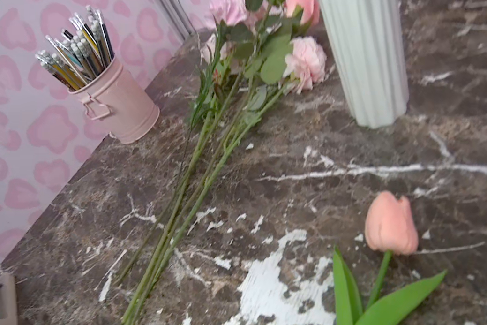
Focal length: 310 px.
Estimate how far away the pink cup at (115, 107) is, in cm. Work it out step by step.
True size ~ 8.8 cm
Edge pixels: (98, 122), (140, 87)
Size in the image = sqrt((140 - 98)**2 + (122 - 87)**2) = 55 px
Depth = focal length * true size / size in the image = 310 * 8.8 / 55 = 49.6 cm
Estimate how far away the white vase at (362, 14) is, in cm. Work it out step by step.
True size ~ 5.8 cm
Edge pixels: (324, 22), (397, 7)
Size in the image = sqrt((397 - 324)**2 + (22 - 7)**2) = 75 px
Depth = focal length * true size / size in the image = 310 * 5.8 / 75 = 24.0 cm
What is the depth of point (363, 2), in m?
0.239
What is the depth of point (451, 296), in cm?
21.8
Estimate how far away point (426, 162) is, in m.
0.284
